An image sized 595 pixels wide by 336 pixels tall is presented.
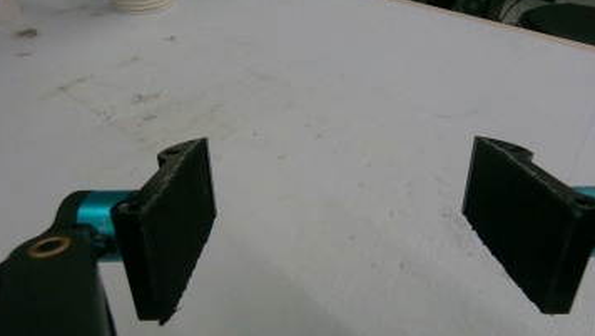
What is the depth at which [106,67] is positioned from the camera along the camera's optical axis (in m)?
0.34

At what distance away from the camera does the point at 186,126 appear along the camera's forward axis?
26.6cm

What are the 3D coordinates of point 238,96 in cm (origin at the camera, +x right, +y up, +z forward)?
(-4.7, 5.7, 29.4)

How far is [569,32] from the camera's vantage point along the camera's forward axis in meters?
0.90

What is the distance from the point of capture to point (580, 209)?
0.221ft

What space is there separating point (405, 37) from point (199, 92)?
21.7cm

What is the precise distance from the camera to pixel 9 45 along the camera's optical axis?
37.5cm

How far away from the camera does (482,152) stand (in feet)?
0.33

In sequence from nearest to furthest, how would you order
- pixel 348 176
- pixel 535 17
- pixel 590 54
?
pixel 348 176, pixel 590 54, pixel 535 17

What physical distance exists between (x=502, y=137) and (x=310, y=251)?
6.46 inches

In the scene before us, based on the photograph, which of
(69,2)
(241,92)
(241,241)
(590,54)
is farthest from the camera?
(69,2)

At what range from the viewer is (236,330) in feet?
0.51

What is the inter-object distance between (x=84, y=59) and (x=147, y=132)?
0.492ft

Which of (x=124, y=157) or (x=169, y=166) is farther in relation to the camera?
(x=124, y=157)

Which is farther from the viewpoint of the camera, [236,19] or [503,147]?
[236,19]

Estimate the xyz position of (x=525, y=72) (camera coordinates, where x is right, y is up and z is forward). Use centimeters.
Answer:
(20.2, 8.4, 31.5)

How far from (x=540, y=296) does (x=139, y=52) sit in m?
0.38

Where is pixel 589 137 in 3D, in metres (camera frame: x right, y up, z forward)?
(0.205, 0.021, 0.247)

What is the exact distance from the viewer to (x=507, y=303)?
0.523 ft

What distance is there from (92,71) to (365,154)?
258 mm

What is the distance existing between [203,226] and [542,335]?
149mm

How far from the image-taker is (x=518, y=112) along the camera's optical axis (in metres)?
0.27

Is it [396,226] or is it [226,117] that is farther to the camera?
[226,117]
